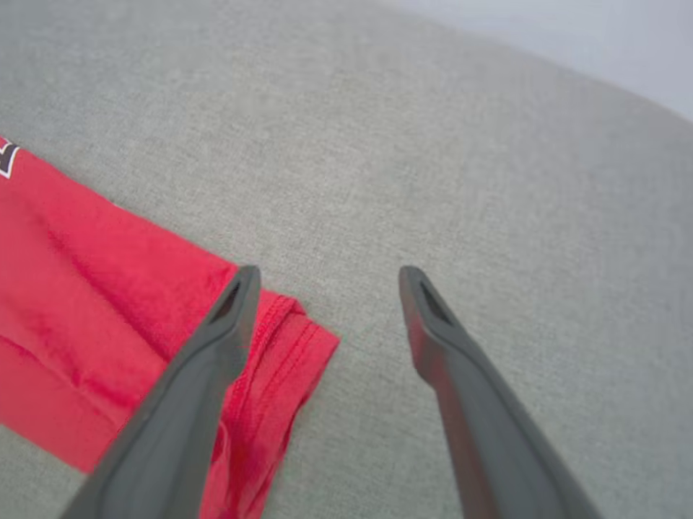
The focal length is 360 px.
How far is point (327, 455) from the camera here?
7.17 inches

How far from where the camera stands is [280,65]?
27.3 centimetres

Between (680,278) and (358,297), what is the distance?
23.1cm

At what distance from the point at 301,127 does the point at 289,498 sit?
0.743ft

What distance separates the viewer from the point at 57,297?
0.589 ft

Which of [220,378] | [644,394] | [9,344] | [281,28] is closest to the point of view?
[220,378]

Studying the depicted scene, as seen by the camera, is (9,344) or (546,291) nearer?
(9,344)

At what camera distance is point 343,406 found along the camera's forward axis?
190 mm

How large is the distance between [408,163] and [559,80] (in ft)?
0.625

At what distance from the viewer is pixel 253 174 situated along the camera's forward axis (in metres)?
0.229

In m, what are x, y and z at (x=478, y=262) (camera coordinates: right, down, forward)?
(0.083, 0.002, 0.230)

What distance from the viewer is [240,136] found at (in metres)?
0.239

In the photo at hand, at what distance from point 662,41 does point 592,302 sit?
1.303 ft

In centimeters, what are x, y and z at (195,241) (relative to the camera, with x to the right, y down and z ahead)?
(-9.1, -1.1, 20.7)

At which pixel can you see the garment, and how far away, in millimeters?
(44,274), 183 millimeters

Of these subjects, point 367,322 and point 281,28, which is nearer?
point 367,322

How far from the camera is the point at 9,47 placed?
250 mm

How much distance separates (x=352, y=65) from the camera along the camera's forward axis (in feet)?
0.935
